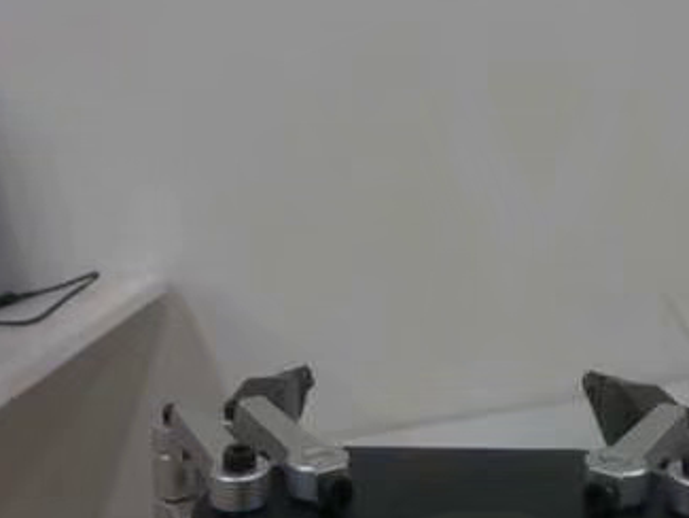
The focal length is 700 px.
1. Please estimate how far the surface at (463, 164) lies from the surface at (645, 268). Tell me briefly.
~205 mm
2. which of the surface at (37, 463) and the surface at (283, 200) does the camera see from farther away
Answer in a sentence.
The surface at (37, 463) is deeper.
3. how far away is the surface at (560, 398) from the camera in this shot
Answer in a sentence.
That's 695 mm.
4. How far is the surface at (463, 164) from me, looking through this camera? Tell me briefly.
Approximately 663 mm.
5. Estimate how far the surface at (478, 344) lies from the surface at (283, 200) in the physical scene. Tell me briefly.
About 243 mm apart.
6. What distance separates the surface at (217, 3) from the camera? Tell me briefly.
Around 668 mm.
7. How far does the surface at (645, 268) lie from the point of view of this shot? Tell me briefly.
Roughly 655 mm from the viewpoint.
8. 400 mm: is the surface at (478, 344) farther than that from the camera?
Yes
